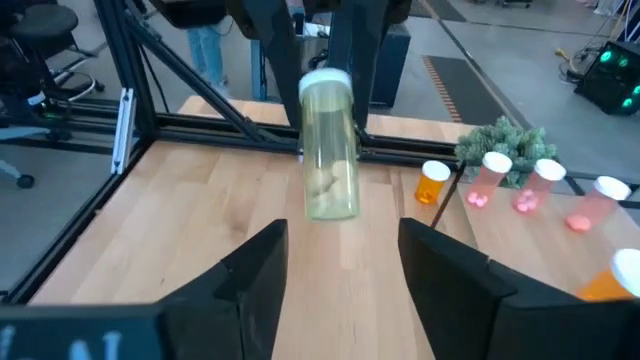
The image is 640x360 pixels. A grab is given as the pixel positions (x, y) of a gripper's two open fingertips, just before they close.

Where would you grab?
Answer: [[413, 175], [449, 189]]

